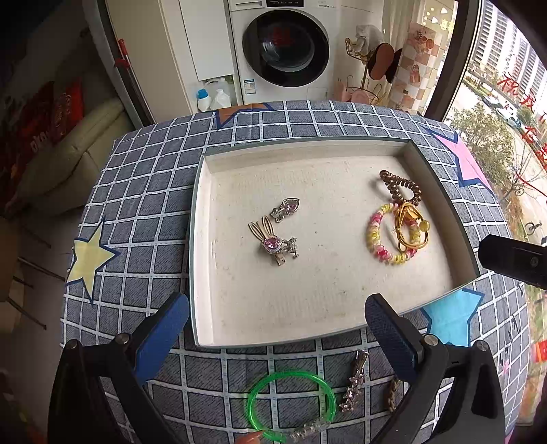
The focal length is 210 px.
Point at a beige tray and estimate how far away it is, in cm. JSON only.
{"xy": [202, 239], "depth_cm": 20.4}
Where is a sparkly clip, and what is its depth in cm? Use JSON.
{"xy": [354, 386], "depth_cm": 13.9}
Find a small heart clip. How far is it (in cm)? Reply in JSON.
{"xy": [285, 209], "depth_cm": 21.6}
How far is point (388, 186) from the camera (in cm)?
21.7
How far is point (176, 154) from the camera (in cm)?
28.8
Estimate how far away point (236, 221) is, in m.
0.223
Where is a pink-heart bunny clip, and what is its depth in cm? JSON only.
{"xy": [274, 243], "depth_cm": 19.7}
